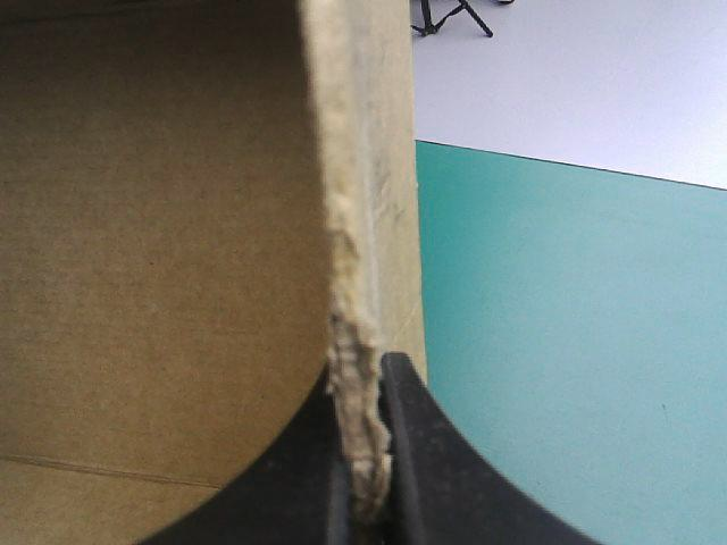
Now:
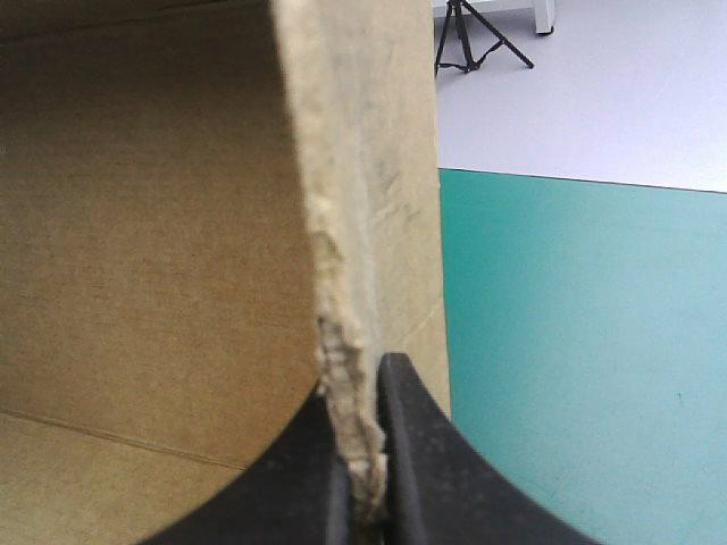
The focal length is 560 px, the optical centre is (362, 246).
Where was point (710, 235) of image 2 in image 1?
[699, 233]
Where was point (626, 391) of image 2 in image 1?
[609, 400]
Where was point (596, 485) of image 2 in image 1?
[576, 505]
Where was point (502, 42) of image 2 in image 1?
[463, 7]
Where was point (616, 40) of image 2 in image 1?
[576, 14]
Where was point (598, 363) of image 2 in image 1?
[579, 368]
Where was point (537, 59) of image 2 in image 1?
[496, 27]
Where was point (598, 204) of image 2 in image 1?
[581, 192]
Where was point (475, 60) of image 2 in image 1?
[434, 23]
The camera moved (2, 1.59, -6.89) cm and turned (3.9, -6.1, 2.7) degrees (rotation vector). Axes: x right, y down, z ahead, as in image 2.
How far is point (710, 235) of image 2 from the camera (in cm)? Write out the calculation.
In image 1: (699, 233)
Lens distortion: small
With the camera's turn undone = (699, 233) rotated by (-3.9, 6.1, -2.7) degrees = (786, 253)
Parallax in x = 786 - 710 = 76 px
Pixels from centre = 786 - 362 = 424 px
Depth = (focal length × move right - pixels from centre × move ahead) / parallax = (560 × 2 - 424 × (-6.89)) / 76 = (1120 - (-2921.36)) / 76 = 4041.36 / 76 = 53.2 cm
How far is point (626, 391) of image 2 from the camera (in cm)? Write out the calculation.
In image 1: (609, 400)
Lens distortion: small
With the camera's turn undone = (609, 400) rotated by (-3.9, 6.1, -2.7) degrees = (699, 438)
Parallax in x = 699 - 626 = 73 px
Pixels from centre = 699 - 362 = 337 px
Depth = (focal length × move right - pixels from centre × move ahead) / parallax = (560 × 2 - 337 × (-6.89)) / 73 = (1120 - (-2321.93)) / 73 = 3441.93 / 73 = 47.1 cm
